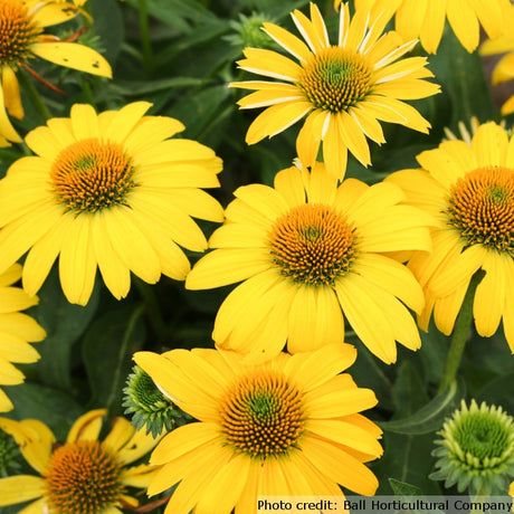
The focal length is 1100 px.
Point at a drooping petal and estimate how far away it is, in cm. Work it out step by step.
Pixel: (73, 57)
Endpoints: (31, 45), (111, 69)
Apparent size = √((111 − 31)² + (69 − 45)²) = 84 px
Actual size ≈ 3.1 cm
Depth = focal length × actual size / apparent size = 1100 × 3.1 / 84 = 40.6 cm
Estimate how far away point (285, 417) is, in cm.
34.0
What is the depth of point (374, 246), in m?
0.363
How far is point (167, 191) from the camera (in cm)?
38.5
